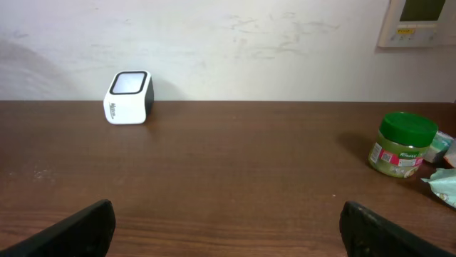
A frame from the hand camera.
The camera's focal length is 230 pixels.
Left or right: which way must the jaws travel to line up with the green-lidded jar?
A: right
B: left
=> A
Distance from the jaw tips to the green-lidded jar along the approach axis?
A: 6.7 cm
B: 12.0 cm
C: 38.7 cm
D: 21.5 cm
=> D
